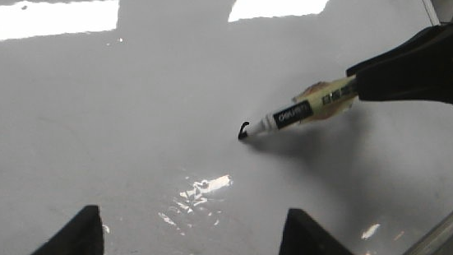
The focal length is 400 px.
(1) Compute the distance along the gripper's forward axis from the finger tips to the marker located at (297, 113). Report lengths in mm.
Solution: 185 mm
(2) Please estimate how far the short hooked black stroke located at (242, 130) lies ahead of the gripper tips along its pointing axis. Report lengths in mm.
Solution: 200 mm
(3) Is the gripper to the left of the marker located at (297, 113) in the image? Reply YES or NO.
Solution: YES
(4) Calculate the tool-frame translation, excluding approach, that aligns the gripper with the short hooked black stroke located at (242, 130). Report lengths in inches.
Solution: Right by 1.6 in; down by 1.9 in
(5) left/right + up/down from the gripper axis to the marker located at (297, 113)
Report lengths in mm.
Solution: Right by 79 mm; down by 30 mm
